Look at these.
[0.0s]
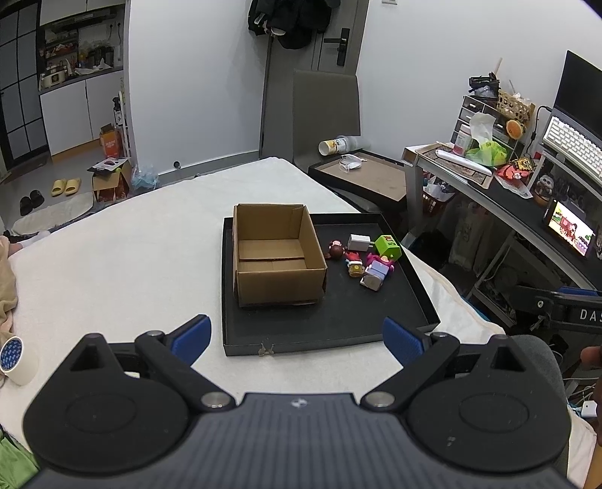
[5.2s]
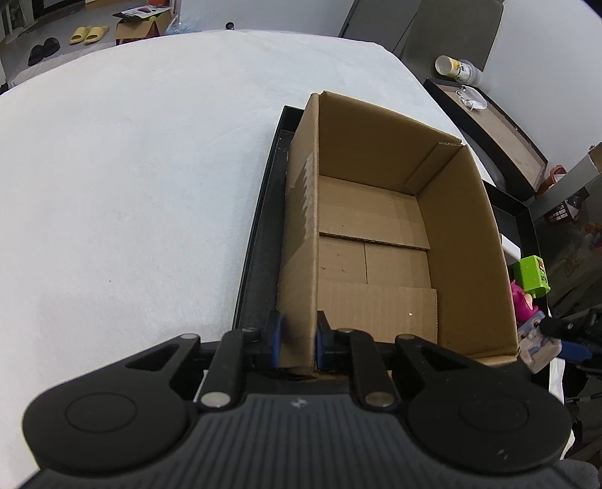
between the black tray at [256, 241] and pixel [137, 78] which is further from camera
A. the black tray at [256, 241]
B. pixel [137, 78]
B
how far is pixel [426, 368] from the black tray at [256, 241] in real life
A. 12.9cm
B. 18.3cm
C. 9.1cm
B
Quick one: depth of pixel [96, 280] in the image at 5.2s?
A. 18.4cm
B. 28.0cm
A
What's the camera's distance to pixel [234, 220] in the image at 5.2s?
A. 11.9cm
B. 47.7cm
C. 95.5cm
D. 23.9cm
D
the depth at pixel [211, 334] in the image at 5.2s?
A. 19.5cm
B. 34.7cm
A
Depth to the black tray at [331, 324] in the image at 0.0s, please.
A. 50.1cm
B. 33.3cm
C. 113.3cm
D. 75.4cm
A
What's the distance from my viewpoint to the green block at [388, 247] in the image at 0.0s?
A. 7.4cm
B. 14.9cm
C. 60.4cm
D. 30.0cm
C
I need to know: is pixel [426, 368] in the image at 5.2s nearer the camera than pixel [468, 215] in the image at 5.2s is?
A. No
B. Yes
B
